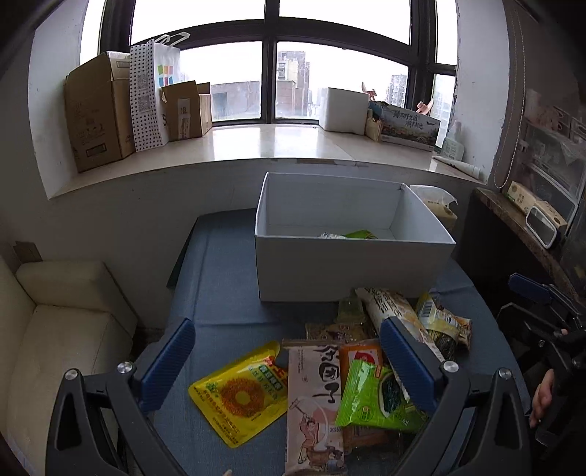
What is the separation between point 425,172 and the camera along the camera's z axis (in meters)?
0.50

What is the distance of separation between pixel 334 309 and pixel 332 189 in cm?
23.3

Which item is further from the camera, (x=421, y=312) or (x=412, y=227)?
(x=412, y=227)

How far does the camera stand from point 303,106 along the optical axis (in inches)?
33.86

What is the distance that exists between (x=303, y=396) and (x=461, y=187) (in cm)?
72.9

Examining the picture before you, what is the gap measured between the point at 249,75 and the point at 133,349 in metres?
1.28

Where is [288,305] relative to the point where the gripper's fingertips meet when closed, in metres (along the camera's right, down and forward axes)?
(-0.001, 0.041, 0.197)

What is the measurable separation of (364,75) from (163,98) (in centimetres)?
86.4

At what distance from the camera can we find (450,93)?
1.941 feet

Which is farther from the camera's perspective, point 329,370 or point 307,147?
point 307,147

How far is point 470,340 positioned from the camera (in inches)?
10.43

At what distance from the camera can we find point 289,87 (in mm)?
793

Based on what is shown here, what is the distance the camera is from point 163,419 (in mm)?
181

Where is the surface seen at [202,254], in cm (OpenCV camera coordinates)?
(-16.3, 0.2, 40.2)

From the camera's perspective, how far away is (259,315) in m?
0.31

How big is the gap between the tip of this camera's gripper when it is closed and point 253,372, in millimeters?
140

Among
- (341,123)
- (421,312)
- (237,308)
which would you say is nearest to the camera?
(421,312)

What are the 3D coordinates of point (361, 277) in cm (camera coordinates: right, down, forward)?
(10.0, 3.3, 29.9)

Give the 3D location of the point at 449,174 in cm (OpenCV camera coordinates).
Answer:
(48.6, -24.1, 52.5)

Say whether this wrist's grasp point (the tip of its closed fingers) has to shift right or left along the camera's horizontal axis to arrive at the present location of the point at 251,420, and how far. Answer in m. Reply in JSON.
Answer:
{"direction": "left", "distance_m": 0.041}

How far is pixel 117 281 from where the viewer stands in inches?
24.25

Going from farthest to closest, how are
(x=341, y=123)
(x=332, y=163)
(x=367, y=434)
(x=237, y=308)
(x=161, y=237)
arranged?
(x=341, y=123)
(x=161, y=237)
(x=332, y=163)
(x=237, y=308)
(x=367, y=434)

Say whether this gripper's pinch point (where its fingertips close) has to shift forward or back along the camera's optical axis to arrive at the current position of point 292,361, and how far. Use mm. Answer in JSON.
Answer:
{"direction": "forward", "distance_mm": 93}

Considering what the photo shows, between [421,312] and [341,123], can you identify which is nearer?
[421,312]

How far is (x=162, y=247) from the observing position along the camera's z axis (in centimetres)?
55.5

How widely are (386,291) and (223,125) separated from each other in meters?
0.93

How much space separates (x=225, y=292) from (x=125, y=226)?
1.318ft
